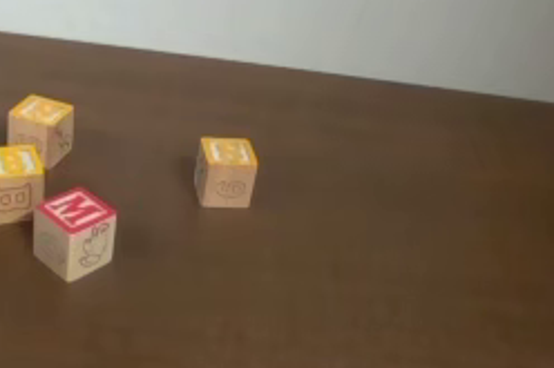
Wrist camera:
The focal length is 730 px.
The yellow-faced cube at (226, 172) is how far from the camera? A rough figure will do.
That's 17 in.
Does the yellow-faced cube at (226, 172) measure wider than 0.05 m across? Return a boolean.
false
